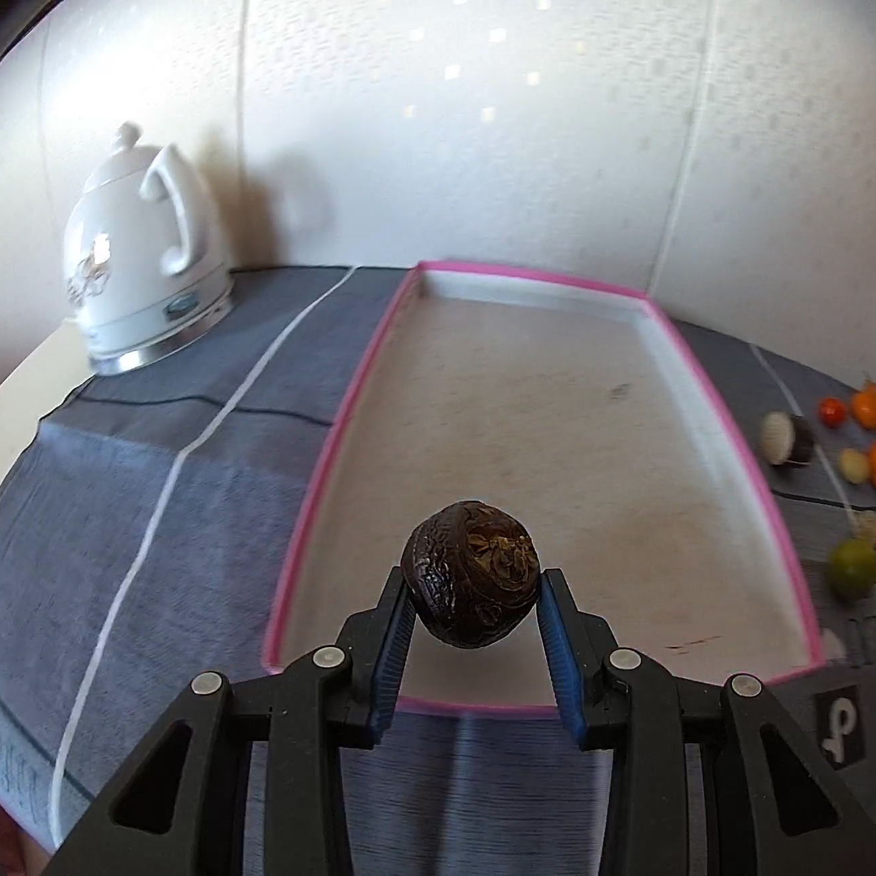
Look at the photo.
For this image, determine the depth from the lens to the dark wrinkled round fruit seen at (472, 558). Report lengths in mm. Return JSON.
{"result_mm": 101}
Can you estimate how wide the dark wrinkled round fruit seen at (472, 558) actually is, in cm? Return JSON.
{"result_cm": 3.6}
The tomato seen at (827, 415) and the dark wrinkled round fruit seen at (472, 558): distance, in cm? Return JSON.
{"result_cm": 34.5}
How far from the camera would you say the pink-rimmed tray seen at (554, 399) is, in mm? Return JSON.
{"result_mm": 230}
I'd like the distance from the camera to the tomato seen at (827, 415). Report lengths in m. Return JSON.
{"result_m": 0.253}
